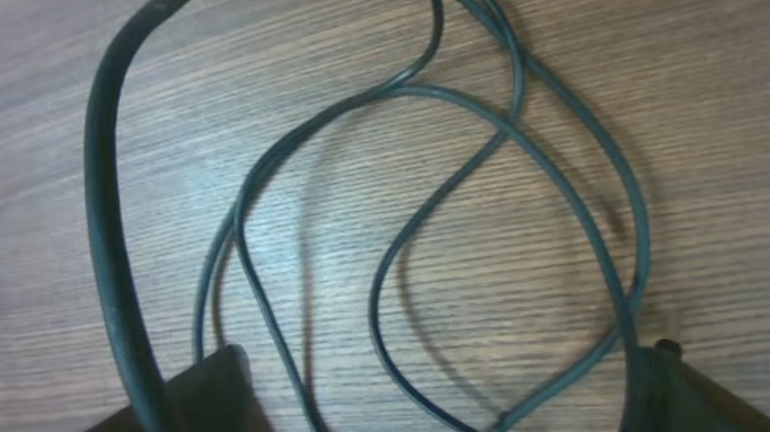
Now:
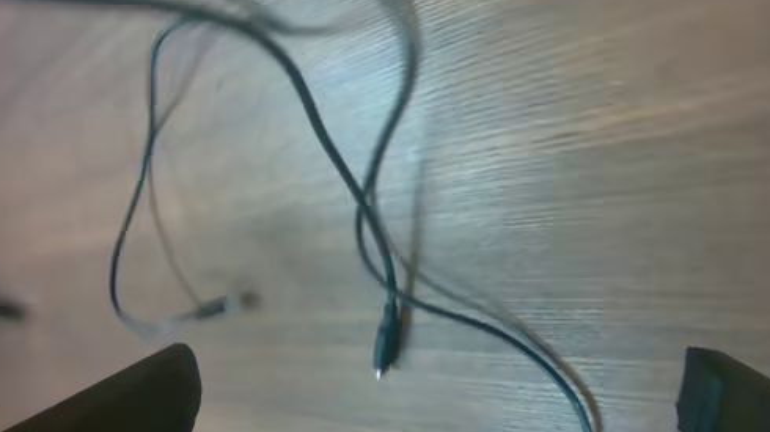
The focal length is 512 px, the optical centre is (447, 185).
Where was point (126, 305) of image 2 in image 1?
out of view
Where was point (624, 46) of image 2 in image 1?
[597, 269]
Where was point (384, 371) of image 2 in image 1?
out of view
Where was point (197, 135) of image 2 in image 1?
[49, 302]
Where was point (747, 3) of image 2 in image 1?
[716, 244]
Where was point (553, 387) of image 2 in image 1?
out of view
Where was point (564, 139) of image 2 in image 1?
[531, 359]
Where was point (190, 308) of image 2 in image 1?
out of view
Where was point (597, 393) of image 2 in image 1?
out of view
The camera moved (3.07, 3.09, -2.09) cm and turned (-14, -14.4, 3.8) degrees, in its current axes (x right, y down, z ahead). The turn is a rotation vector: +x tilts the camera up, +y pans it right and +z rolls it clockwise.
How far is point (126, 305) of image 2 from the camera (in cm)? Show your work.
Same point in image 1: out of view, so can't triangulate
Depth ≈ 38.9 cm
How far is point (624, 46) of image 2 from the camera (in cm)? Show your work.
Same point in image 1: (597, 269)
Lens distortion: small
Corrected for the turn = (597, 269) rotated by (14, 14.4, -3.8) degrees = (751, 129)
Parallax in x = 751 - 624 = 127 px
Pixels from centre = 751 - 447 = 304 px
Depth = (focal length * move right - pixels from centre * move ahead) / parallax = (512 * 3.07 - 304 * (-2.09)) / 127 = (1571.84 - (-635.36)) / 127 = 2207.2 / 127 = 17.4 cm
